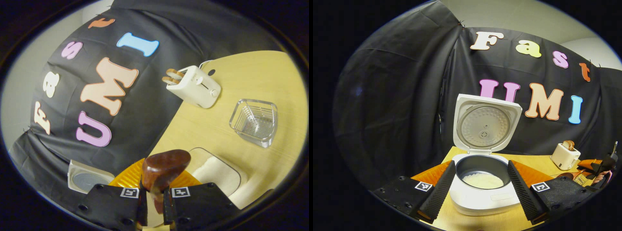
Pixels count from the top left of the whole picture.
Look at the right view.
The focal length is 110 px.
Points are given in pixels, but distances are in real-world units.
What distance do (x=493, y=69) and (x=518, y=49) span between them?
1.044 ft

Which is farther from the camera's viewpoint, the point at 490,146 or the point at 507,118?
the point at 490,146

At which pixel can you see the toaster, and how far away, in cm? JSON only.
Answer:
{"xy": [564, 156], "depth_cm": 36.2}

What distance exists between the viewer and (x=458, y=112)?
31.4cm

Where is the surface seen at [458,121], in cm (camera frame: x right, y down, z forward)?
(-2.8, 2.3, 33.1)

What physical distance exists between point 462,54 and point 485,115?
708 mm

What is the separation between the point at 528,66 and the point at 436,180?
872mm

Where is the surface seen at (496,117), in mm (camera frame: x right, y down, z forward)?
(98, 8, 333)

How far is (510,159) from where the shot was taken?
580 mm

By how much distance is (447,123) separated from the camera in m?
0.746

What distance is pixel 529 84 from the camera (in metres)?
0.620

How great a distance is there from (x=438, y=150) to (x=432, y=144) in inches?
4.18

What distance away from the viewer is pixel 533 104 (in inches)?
24.92

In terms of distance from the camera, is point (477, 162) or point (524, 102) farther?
point (524, 102)

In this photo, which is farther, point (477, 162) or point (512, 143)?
point (512, 143)

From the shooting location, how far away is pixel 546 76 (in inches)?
22.13

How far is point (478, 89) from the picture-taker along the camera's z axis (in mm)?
763

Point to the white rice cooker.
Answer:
(483, 198)

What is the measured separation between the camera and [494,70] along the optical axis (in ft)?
2.285
